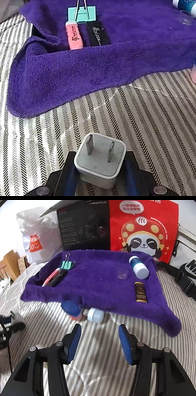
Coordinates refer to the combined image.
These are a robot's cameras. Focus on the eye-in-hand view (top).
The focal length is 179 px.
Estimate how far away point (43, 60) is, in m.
0.14
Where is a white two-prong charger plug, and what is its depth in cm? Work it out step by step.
Position in the image: (99, 162)
Edge pixels: (76, 152), (121, 167)
Apparent size = √((121 - 76)² + (167 - 152)²) = 47 px
Real size ≈ 2.8 cm
Distance = focal length · real size / apparent size = 179 · 2.8 / 47 = 10.7 cm
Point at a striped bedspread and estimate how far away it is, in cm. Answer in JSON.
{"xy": [16, 142], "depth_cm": 13.6}
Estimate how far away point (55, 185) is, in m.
0.08
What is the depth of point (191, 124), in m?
0.14
